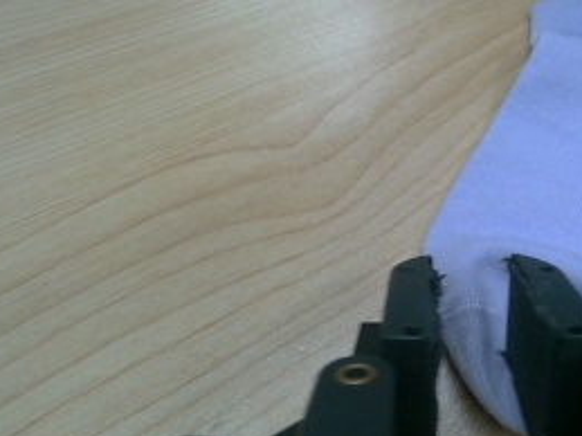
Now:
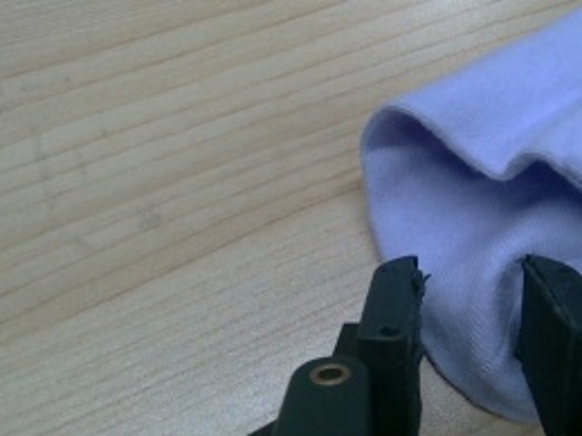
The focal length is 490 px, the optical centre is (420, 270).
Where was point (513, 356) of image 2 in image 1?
moved
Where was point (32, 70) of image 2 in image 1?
out of view
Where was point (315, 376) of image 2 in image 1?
on the gripper
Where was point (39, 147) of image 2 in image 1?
out of view
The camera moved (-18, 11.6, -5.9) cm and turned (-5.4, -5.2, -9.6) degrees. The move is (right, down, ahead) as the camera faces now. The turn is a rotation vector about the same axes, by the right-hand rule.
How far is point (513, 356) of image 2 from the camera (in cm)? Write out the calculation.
In image 1: it moved, so can't triangulate
Depth by eye ≈ 9.1 cm
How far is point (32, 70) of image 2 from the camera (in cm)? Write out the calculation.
In image 1: out of view, so can't triangulate
Depth by eye ≈ 13.5 cm
